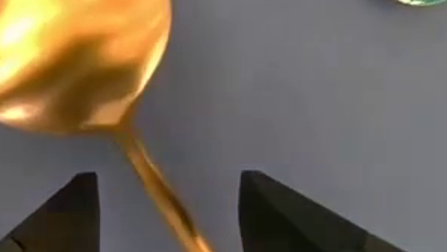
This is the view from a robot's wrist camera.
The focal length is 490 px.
How far is it from the gold spoon at 57,13 over to the spot at 376,170 (centimetres)? Answer: 8.8 cm
How much farther into the scene does the spot at 362,157 lie than the gold spoon at 57,13 (centimetres)? Answer: 4.4 cm
If I drew a straight line from the spot at 362,157 to the spot at 208,57, how long would it be (centimetres)? Answer: 4.7 cm
